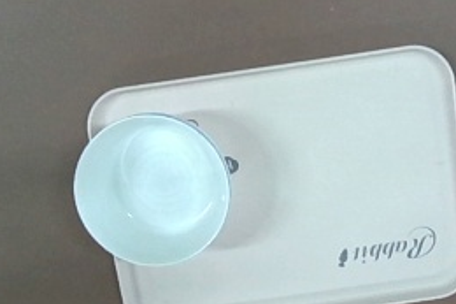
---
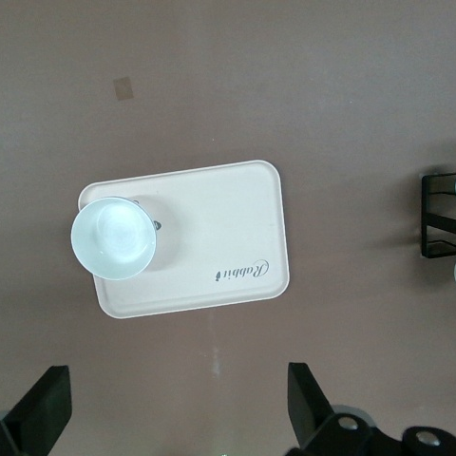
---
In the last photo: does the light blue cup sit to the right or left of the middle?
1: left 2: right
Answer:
1
